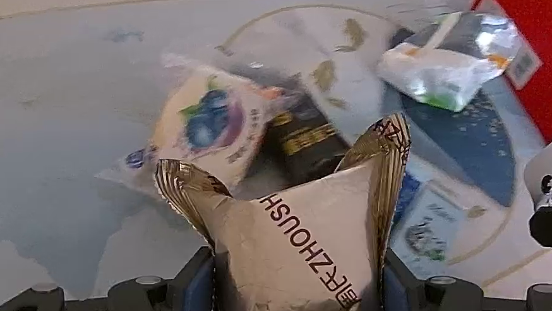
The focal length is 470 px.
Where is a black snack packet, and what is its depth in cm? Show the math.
Location: (308, 146)
Edges: (281, 162), (330, 123)
Size in pixels = sqrt((330 - 281)**2 + (162 - 123)**2) = 63 px
Physical size ~ 3.9 cm
Depth = focal length * physical size / size in pixels = 470 * 3.9 / 63 = 29.1 cm
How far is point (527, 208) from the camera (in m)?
0.331
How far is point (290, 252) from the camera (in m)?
0.116
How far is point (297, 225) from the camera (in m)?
0.118
